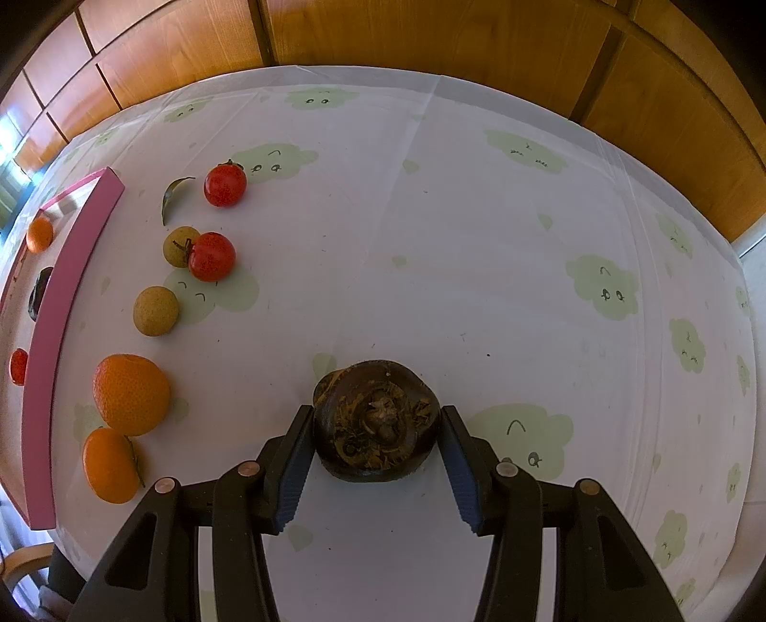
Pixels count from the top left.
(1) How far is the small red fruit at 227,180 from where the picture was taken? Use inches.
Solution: 5.6
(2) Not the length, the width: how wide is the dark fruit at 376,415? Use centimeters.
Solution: 4.7
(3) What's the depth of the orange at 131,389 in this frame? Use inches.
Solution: 3.6
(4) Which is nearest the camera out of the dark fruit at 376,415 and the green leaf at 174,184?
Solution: dark fruit
